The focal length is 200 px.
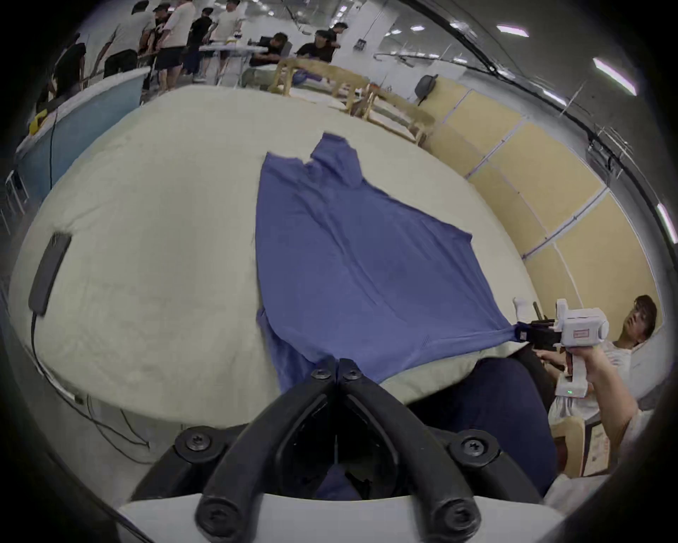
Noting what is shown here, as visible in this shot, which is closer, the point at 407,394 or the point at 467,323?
the point at 407,394

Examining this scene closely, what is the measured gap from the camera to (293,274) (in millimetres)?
258

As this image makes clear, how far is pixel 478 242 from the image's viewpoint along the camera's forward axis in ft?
2.04

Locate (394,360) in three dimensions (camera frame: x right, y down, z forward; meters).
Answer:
(0.073, 0.116, 0.242)

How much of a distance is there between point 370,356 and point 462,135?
252.6cm

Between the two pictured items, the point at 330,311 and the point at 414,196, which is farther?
the point at 414,196

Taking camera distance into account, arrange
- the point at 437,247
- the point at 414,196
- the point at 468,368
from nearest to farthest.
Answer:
the point at 468,368 < the point at 437,247 < the point at 414,196

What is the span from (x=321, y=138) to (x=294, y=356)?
0.59 m

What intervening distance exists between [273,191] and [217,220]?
0.369 ft

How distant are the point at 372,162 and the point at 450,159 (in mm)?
1925

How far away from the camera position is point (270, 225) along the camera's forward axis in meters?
0.28

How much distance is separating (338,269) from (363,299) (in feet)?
0.18

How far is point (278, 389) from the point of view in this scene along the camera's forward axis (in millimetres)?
186

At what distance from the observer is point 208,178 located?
0.28 meters

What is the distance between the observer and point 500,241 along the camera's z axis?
2.656 feet

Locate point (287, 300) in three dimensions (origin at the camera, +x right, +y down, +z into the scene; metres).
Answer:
(-0.062, 0.033, 0.236)

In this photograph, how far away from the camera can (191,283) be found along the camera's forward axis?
0.20 m

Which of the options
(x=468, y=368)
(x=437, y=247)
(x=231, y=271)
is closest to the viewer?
(x=231, y=271)

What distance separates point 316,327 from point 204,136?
49.2 cm

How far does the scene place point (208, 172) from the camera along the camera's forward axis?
286mm

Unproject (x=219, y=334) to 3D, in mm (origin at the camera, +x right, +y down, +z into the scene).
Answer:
(-130, 68, 188)

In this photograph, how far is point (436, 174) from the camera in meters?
0.83

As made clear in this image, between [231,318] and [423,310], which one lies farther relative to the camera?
[423,310]
